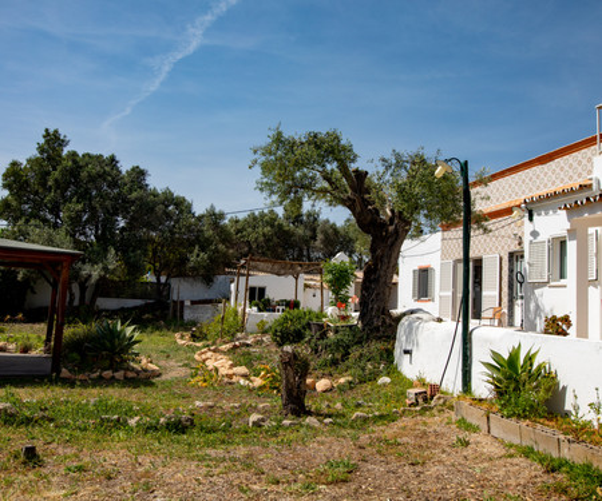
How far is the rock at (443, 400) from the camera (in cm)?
871.9
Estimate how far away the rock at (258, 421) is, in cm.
759.8
